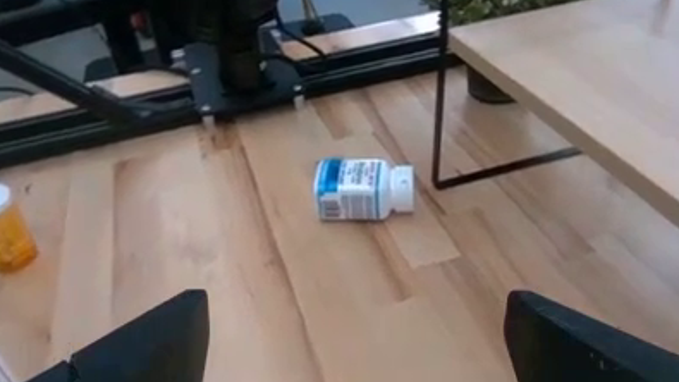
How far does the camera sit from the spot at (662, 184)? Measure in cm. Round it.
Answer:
27 cm.
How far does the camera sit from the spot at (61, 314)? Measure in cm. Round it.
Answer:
42 cm.
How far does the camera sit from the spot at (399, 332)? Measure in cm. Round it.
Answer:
39 cm.
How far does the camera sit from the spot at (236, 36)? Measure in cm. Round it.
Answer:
60 cm.
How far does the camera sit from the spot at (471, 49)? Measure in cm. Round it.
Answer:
40 cm.
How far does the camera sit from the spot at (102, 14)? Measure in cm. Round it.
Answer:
93 cm.
